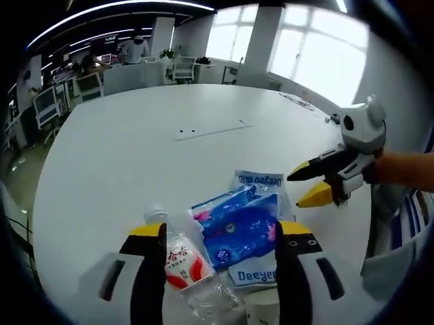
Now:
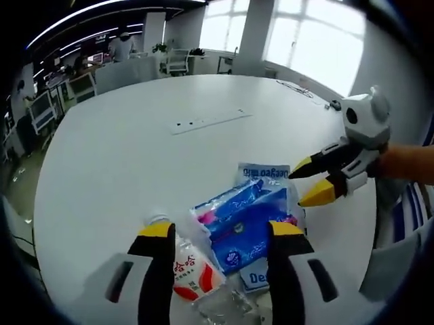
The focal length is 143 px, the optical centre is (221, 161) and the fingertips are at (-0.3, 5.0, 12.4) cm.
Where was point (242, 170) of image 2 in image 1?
[238, 176]
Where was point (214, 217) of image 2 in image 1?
[208, 216]
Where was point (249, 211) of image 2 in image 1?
[241, 213]
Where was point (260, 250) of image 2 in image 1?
[249, 249]
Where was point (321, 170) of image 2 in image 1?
[318, 174]
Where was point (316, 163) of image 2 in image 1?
[313, 167]
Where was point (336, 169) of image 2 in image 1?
[333, 173]
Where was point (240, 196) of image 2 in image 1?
[234, 199]
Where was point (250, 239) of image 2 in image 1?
[241, 239]
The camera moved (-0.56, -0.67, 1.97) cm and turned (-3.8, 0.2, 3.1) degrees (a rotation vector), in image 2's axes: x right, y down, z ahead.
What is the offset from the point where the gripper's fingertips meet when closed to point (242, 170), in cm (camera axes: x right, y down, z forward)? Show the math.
Same point in image 1: (238, 176)
Lens distortion: small
Without the rotation = (238, 176) rotated by (3.8, -0.2, -3.1) degrees = (238, 166)
Disparity in x = 238 - 242 = -4 px, too small to triangulate
Depth: about 25.3 cm
Right of the camera = (x - centre x) * depth / focal length = (242 - 221) * 25.3 / 143 = 3.7 cm
Down from the camera = (y - centre y) * depth / focal length = (170 - 161) * 25.3 / 143 = 1.6 cm
From the fingertips = (right, down, depth) - fingertips = (3.7, 1.6, 25.3) - (-0.3, 5.0, 12.4) = (4.0, -3.4, 12.9) cm
Between the fingers? no
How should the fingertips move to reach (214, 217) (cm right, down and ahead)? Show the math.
Same point in image 1: (208, 216)
Lens distortion: too large to triangulate
Depth: about 18.6 cm
Right of the camera: about -0.9 cm
Down from the camera: about 7.7 cm
From the fingertips = (right, down, depth) - fingertips = (-0.9, 7.7, 18.6) - (-0.3, 5.0, 12.4) = (-0.6, 2.7, 6.2) cm
Between the fingers? no
